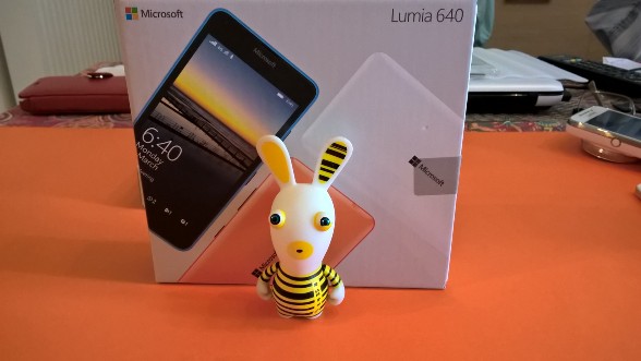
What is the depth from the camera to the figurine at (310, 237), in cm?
25.3
